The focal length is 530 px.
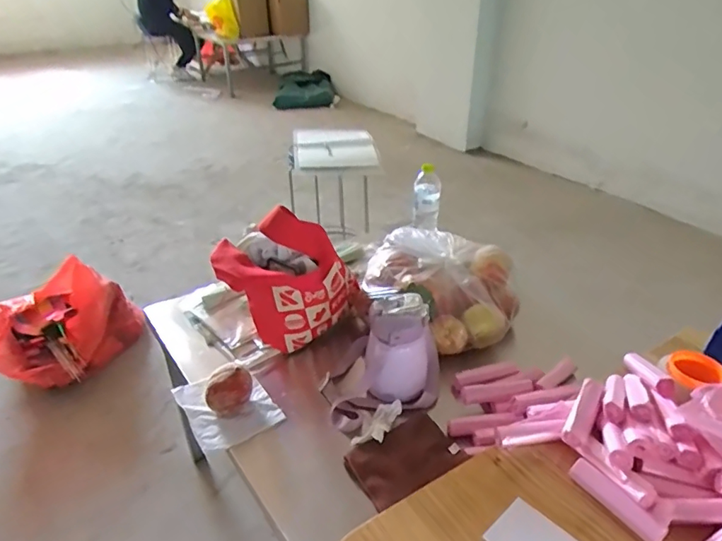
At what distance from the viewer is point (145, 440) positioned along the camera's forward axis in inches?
60.40

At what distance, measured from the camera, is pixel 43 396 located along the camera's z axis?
177.1 centimetres

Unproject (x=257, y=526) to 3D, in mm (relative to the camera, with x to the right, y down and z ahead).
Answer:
(-232, 575, 1185)

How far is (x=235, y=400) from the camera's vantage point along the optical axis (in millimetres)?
882

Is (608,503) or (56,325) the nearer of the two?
(608,503)

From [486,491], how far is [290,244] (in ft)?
1.775

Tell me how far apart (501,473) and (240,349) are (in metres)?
0.550

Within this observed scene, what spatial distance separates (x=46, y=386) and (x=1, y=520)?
492 mm

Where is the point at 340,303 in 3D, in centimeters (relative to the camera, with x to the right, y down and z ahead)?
(-3.9, 6.3, 101.2)

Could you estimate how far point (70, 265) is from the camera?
192.7 centimetres

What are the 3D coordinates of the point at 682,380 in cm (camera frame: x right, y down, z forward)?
(48.2, 16.5, 79.2)

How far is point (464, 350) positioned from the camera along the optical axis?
3.172ft

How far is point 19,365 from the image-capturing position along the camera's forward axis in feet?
5.736

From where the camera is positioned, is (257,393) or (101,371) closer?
(257,393)

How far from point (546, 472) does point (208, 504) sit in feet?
2.927

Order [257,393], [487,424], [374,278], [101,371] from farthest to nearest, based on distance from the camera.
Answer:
[101,371], [374,278], [257,393], [487,424]

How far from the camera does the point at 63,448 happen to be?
5.095ft

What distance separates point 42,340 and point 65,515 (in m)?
0.722

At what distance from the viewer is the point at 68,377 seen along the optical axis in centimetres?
178.9

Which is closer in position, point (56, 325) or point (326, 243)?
point (326, 243)

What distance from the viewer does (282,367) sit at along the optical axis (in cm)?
100.2

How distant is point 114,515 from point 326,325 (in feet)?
2.608

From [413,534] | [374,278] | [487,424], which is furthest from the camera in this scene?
[374,278]
